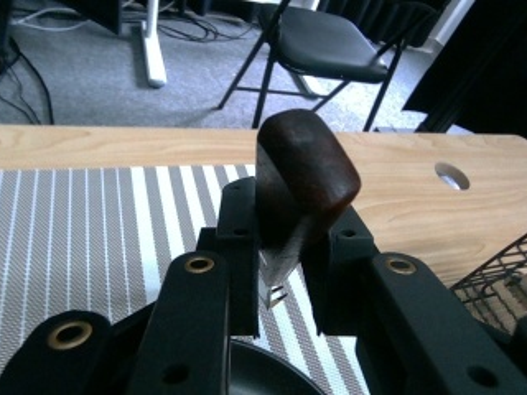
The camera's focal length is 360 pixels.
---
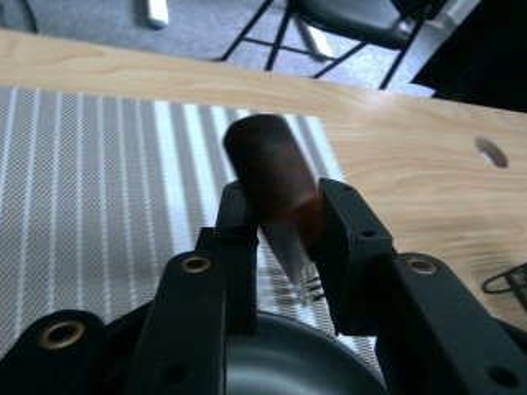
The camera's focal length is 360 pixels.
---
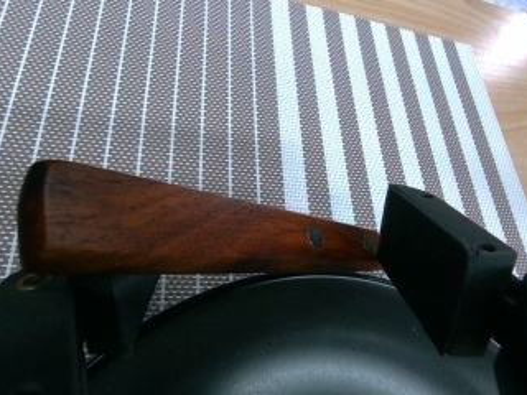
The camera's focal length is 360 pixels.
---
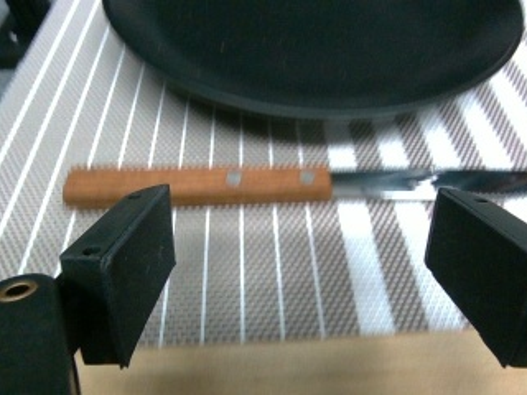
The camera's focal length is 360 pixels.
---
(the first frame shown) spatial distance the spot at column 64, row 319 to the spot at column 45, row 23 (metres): 1.8
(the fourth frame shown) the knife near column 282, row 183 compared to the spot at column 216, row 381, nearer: spot at column 216, row 381
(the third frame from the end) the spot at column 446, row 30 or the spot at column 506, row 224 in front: spot at column 506, row 224
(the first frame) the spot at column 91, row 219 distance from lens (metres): 0.3
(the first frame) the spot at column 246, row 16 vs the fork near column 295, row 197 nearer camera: fork near column 295, row 197
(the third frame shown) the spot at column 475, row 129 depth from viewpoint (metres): 0.2
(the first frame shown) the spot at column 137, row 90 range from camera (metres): 1.3
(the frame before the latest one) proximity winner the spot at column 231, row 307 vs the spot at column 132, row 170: spot at column 231, row 307
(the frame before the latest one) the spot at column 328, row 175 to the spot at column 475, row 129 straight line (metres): 0.1
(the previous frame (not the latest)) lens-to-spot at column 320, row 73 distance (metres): 0.2
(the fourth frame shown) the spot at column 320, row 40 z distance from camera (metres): 0.2
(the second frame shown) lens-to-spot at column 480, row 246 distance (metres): 0.3
